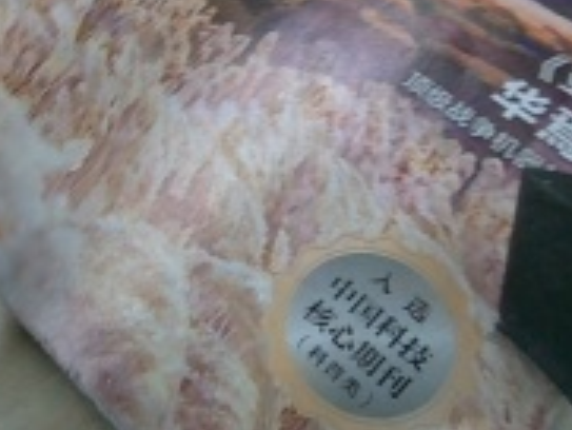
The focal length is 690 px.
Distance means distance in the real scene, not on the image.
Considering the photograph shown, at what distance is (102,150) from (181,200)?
0.058 feet

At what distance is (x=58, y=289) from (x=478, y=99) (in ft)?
0.256

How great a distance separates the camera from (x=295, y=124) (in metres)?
0.123

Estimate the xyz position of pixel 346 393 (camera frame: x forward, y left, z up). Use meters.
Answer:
(0.110, -0.008, -0.027)

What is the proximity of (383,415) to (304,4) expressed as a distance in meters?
0.073

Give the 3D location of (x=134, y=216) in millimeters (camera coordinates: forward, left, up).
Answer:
(117, 26, 0)

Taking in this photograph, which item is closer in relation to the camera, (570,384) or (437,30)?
(570,384)

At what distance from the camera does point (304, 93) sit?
0.125 metres

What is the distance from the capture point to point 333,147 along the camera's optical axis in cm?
12.3

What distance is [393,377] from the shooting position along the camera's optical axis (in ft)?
0.364

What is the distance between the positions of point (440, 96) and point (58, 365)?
79mm

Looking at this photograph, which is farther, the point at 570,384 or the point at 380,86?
the point at 380,86

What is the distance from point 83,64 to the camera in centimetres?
12.6

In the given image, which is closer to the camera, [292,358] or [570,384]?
[570,384]

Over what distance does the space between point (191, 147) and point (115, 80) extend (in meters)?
0.020

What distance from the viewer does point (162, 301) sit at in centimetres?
11.3

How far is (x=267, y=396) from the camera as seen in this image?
0.109 m

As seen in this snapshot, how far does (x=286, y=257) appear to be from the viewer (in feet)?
0.381

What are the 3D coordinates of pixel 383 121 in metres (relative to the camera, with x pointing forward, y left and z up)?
(0.124, -0.017, 0.017)

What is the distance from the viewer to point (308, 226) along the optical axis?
0.118 meters

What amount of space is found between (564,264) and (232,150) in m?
0.057
